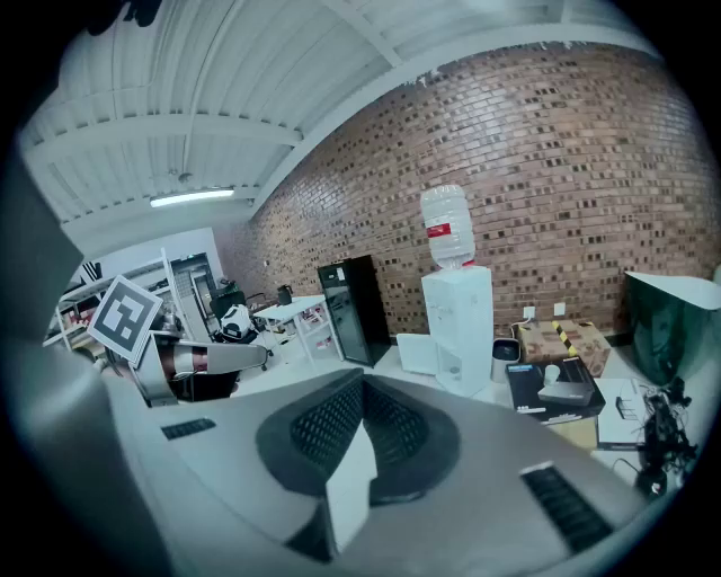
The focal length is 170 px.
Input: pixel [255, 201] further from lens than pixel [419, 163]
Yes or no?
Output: yes
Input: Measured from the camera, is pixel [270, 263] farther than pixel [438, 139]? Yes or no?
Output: yes
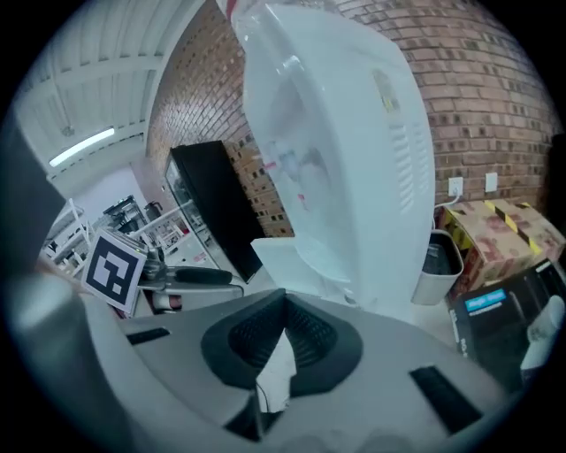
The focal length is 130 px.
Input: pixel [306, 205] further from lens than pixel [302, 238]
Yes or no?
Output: no
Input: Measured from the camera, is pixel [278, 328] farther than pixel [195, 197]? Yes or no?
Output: no
